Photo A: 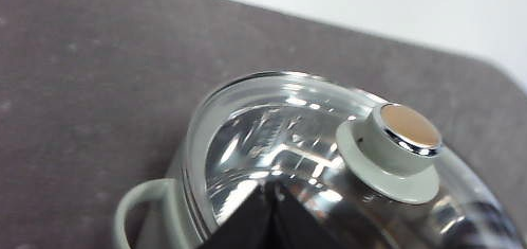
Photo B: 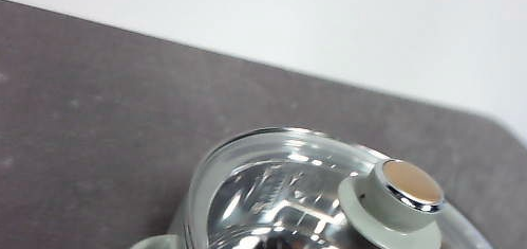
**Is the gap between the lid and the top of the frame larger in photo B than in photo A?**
yes

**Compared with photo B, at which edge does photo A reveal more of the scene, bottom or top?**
bottom

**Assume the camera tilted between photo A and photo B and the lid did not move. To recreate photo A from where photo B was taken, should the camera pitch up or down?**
down

